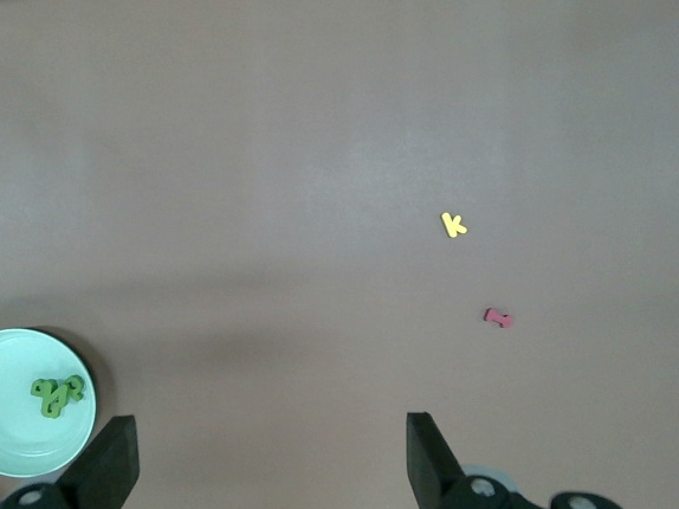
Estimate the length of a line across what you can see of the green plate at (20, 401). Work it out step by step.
Real span ≈ 19.6 cm
Opposite edges: (20, 329), (20, 476)
Span in the image = 476 - 329 = 147 px
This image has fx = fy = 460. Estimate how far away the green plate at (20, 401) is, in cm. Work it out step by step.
Depth = focal length * real span / span in the image = 460 * 19.6 / 147 = 61.3 cm
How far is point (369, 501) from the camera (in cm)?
62.3
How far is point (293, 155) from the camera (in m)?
0.59
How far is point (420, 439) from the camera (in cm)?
13.0
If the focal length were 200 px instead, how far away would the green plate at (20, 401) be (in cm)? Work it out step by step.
Depth = focal length * real span / span in the image = 200 * 19.6 / 147 = 26.7 cm
